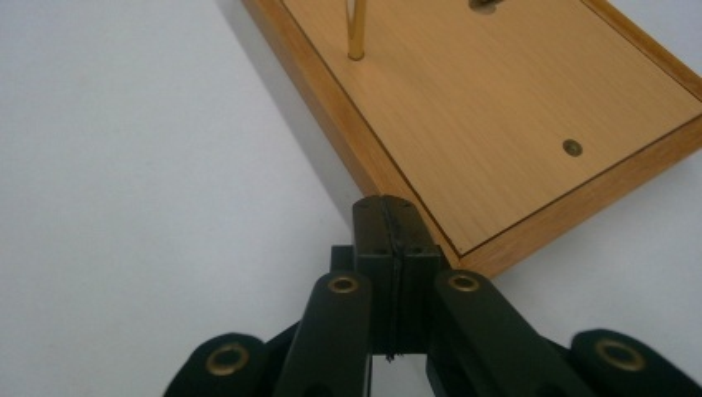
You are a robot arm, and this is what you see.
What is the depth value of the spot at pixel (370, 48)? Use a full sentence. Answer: The range from the camera to the spot at pixel (370, 48) is 12.8 cm.
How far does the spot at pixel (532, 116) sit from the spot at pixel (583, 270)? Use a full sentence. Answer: Measured in 3D, the distance from the spot at pixel (583, 270) to the spot at pixel (532, 116) is 5.5 cm.
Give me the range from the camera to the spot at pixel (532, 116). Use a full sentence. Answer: From the viewpoint of this photo, the spot at pixel (532, 116) is 11.3 cm away.
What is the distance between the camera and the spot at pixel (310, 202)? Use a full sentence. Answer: The range from the camera to the spot at pixel (310, 202) is 13.1 cm.
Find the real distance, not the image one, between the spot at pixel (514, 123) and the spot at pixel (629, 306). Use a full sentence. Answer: The distance separating the spot at pixel (514, 123) and the spot at pixel (629, 306) is roughly 7.0 cm.
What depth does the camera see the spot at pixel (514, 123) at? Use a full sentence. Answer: The estimated depth of the spot at pixel (514, 123) from the camera is 11.2 cm.
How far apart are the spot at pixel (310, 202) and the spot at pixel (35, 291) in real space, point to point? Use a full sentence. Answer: The estimated distance from the spot at pixel (35, 291) to the spot at pixel (310, 202) is 9.5 cm.
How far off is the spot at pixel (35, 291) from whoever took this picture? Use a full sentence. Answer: From where the picture was taken, the spot at pixel (35, 291) is about 11.8 cm away.
